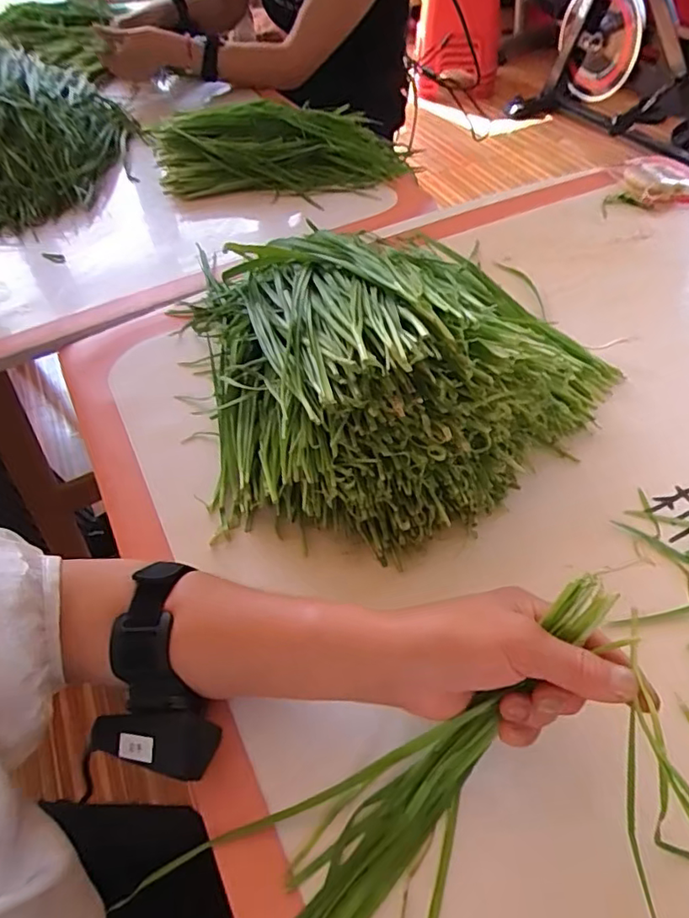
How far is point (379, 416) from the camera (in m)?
0.40
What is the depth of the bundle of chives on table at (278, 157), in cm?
76.0
